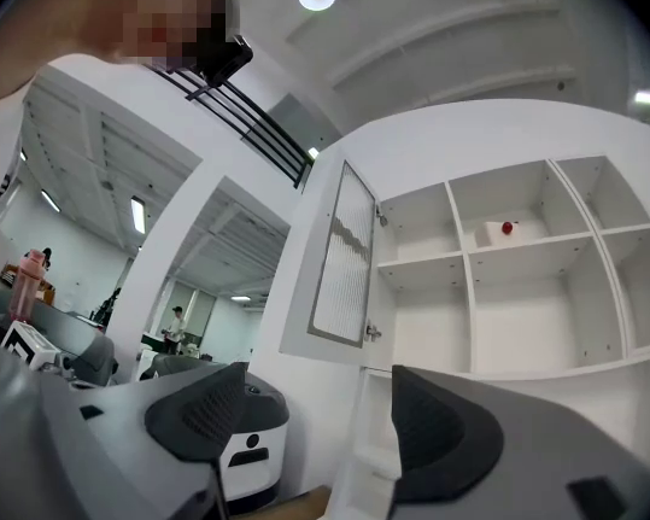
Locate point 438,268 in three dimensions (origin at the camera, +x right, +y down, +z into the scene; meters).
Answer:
(0.354, 0.022, 0.526)

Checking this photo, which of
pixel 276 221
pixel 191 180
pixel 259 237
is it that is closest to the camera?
pixel 191 180

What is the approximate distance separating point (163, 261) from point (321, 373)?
44.84 inches

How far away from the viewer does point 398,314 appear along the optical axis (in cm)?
70.3

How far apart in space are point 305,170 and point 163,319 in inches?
254.01

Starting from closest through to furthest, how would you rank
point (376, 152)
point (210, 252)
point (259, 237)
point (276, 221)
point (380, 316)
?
1. point (380, 316)
2. point (376, 152)
3. point (276, 221)
4. point (259, 237)
5. point (210, 252)

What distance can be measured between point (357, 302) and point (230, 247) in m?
3.04

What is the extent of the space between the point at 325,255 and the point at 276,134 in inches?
100.41

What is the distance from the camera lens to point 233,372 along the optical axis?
6.7cm

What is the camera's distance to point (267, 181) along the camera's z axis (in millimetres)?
1653

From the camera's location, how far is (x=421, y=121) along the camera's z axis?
132.2 centimetres

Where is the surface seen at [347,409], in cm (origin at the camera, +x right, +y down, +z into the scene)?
(10.5, 61.4, 61.3)

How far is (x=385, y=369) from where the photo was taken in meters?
0.42

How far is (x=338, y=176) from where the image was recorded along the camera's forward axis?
20.90 inches

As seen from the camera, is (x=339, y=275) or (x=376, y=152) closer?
(x=339, y=275)

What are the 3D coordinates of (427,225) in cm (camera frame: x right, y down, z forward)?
(48.0, -16.9, 80.3)

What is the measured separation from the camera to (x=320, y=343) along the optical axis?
1.118ft

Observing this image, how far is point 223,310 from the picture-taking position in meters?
6.18

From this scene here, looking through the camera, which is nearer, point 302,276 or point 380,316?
point 302,276

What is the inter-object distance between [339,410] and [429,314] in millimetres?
548

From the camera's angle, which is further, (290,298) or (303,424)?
(290,298)

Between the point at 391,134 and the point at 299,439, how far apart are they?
91.59 inches

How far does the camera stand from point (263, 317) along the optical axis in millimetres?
1345
